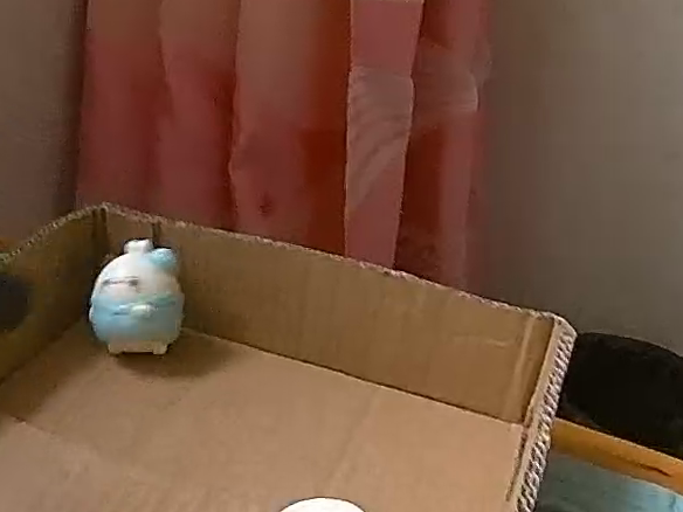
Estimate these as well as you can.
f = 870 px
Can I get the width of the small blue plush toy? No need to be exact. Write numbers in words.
Forty-six millimetres.
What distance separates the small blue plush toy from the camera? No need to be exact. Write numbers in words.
Four hundred twenty-four millimetres.
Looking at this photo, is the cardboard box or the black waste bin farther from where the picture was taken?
The black waste bin.
